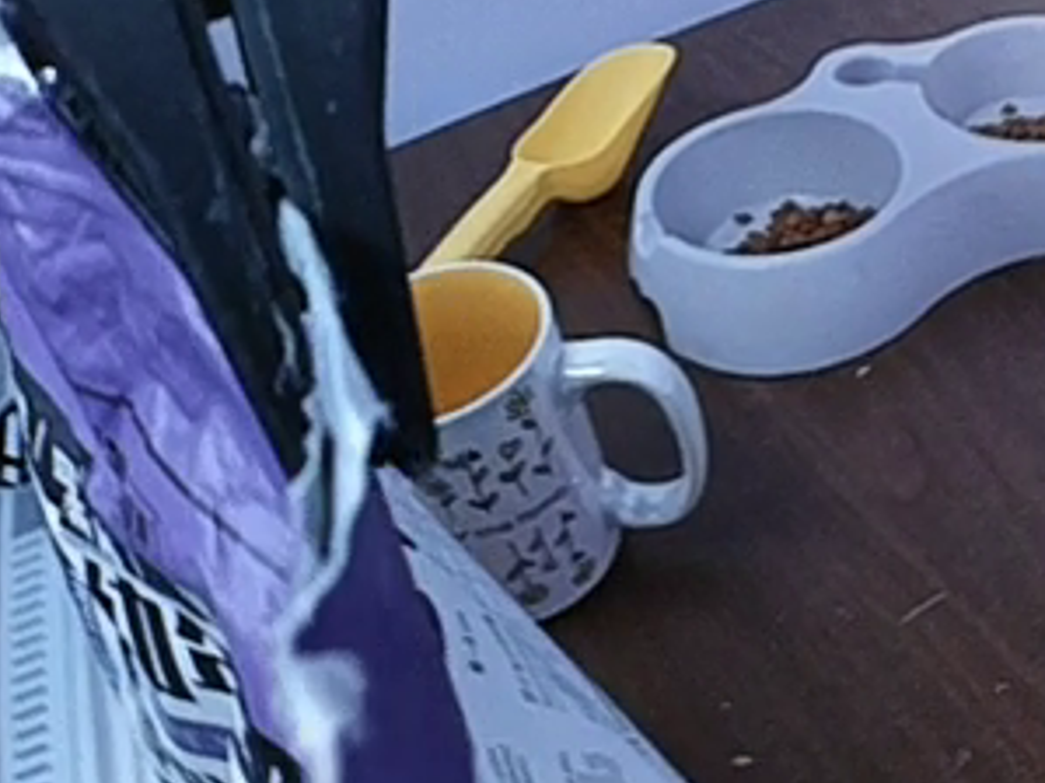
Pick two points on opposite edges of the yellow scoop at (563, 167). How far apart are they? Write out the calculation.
True size ~ 5.2 cm
Edges: (526, 137), (596, 195)
Size in pixels = sqrt((596 - 526)**2 + (195 - 137)**2) = 91 px
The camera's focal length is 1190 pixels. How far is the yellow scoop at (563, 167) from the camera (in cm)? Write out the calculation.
Depth = focal length * true size / size in pixels = 1190 * 5.2 / 91 = 68.0 cm
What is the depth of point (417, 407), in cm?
10.4
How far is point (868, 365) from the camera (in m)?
0.514
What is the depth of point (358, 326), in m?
0.102
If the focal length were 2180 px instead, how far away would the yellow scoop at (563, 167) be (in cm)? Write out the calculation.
Depth = focal length * true size / size in pixels = 2180 * 5.2 / 91 = 124.6 cm
